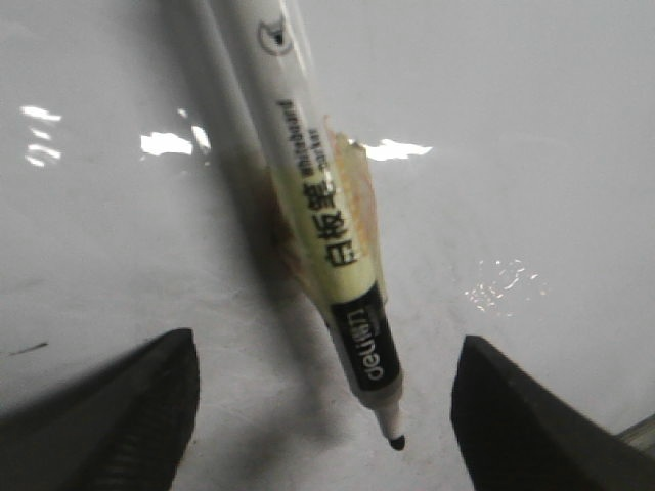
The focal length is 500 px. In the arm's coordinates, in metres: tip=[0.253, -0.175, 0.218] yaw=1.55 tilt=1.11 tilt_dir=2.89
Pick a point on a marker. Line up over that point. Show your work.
Marker: at (338, 266)
Spot straight below the gripper: (275, 411)
Offset right in the picture ≈ -0.007 m (measured in the arm's xy plane; from this camera angle, the point appears right of the landing spot)
Offset up in the picture ≈ 0.014 m
Picture right, in the arm's axes = (cos(yaw), sin(yaw)) = (cos(1.55), sin(1.55)) = (0.021, 1.000)
Picture up, in the arm's axes = (-sin(yaw), cos(yaw)) = (-1.000, 0.021)
Move = offset right × picture right + offset up × picture up = -0.007 × (0.021, 1.000) + 0.014 × (-1.000, 0.021) = (-0.014, -0.007) m
New position = tip + move = (0.253, -0.175) + (-0.014, -0.007) = (0.239, -0.182) m
Distance to move = √((-0.014)² + (-0.007)²) = 0.016 m
Lined up to begin with (within 0.02 m)? 0.016 < 0.02, so yes
